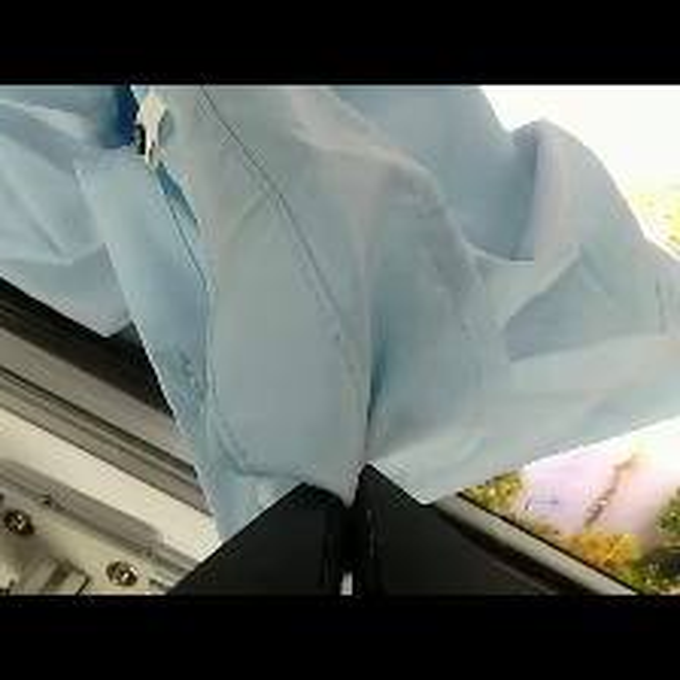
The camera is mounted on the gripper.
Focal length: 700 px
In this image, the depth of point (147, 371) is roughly 387 mm.
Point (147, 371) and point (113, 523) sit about 100 mm from each other.
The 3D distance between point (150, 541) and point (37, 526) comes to 66 mm.
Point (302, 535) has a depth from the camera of 123 mm.
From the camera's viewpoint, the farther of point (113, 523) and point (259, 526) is point (113, 523).
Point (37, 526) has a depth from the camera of 413 mm.
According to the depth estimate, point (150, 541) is 422 mm from the camera.
